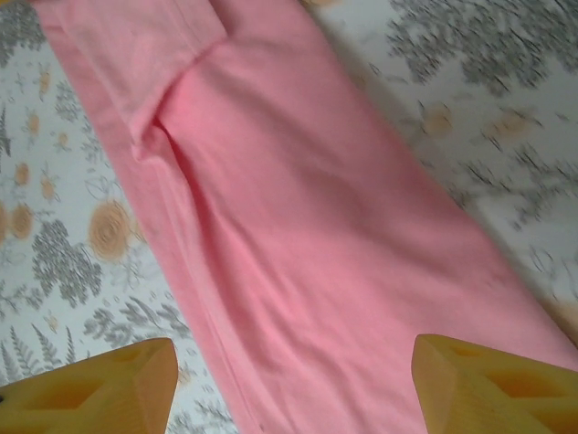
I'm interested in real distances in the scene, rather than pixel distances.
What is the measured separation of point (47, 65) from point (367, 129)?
0.271 m

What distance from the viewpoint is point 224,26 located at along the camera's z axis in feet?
0.653

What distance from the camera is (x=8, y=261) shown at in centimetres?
29.8

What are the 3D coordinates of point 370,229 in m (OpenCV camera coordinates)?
(0.039, 0.006, 0.170)

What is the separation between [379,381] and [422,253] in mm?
63

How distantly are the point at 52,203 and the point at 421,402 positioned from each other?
0.292 m

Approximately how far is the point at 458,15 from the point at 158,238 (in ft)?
0.662

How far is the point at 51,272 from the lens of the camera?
0.273 m

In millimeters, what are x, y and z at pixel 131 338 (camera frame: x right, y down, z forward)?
(-104, 80, 234)

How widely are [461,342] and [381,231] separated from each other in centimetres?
8.7

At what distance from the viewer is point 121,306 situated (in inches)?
9.42

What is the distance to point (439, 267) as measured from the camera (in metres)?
0.157

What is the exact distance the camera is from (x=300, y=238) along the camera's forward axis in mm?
185

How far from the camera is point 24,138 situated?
0.968 feet

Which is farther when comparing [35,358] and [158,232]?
[35,358]

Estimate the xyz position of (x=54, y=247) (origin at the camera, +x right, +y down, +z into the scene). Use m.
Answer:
(-0.181, 0.023, 0.273)

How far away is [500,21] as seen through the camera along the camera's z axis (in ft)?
0.492

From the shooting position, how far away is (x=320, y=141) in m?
0.179

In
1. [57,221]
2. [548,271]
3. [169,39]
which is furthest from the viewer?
[57,221]

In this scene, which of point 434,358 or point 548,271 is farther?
point 548,271

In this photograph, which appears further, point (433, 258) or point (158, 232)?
point (158, 232)

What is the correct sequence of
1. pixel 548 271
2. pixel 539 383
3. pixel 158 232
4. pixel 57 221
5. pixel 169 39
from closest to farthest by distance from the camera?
pixel 539 383, pixel 548 271, pixel 169 39, pixel 158 232, pixel 57 221

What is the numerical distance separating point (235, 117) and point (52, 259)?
193 mm
